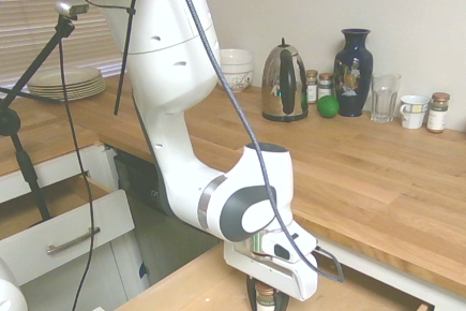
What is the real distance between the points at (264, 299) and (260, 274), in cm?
8.5
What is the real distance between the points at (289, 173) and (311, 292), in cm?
20.4
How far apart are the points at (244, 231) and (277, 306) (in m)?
0.226
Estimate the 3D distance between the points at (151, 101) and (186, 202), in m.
0.176
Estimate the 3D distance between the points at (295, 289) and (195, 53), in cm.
41.4
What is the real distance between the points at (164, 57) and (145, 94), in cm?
6.8
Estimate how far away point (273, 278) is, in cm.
73.4
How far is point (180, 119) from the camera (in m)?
0.592
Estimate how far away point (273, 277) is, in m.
0.733
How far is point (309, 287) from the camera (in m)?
0.695
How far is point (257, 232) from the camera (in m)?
0.613
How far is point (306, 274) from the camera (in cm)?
68.3
